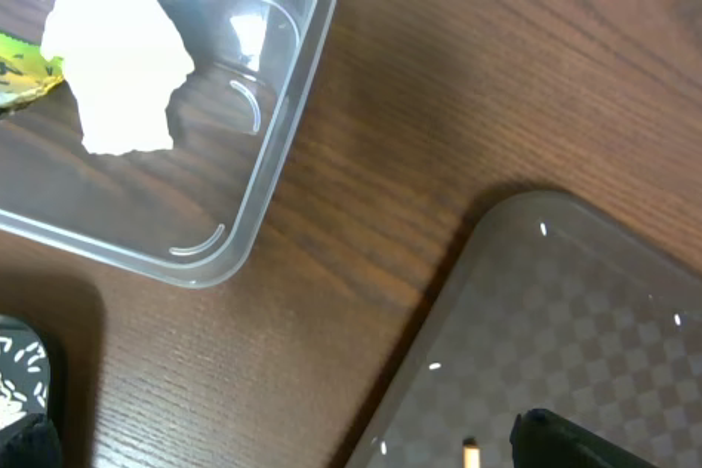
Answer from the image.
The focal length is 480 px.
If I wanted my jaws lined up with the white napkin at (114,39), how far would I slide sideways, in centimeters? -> Left 8 cm.
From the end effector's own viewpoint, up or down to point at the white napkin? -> Up.
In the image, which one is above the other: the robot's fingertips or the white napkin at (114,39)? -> The white napkin at (114,39).
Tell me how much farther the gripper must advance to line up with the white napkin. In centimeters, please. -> 17 cm.
